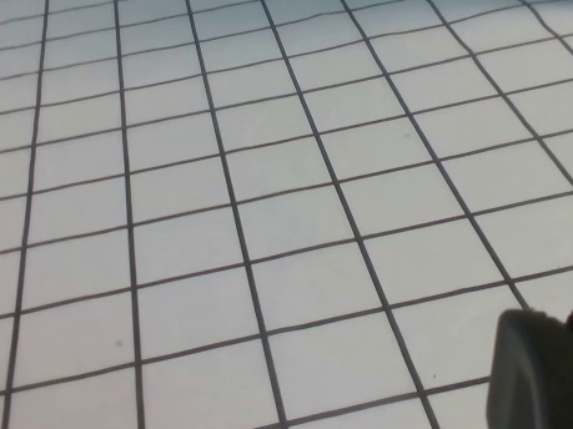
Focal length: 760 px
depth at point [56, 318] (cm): 30.7
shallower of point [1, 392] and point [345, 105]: point [1, 392]
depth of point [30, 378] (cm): 28.5
